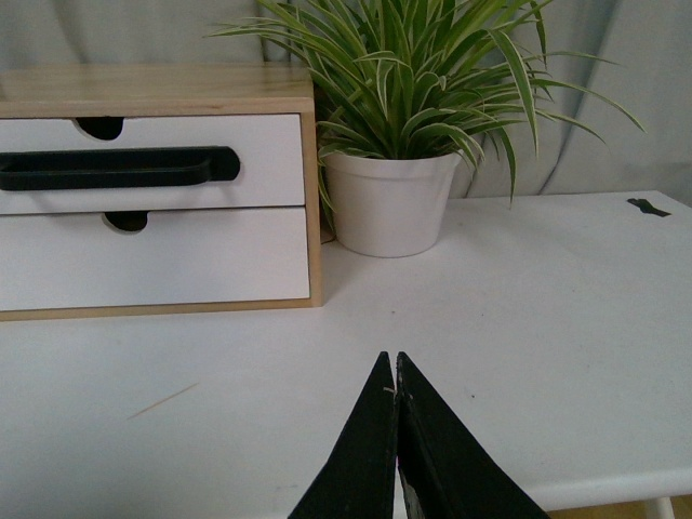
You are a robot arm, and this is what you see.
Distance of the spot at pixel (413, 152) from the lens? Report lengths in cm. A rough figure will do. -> around 50 centimetres
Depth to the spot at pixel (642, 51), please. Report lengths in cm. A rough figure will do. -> around 59 centimetres
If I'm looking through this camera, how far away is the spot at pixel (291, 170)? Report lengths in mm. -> around 367 millimetres
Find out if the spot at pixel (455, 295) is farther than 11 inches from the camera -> yes
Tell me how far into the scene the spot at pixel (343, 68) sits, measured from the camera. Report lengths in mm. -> around 415 millimetres
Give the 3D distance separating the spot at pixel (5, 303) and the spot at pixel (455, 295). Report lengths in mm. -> around 463 millimetres
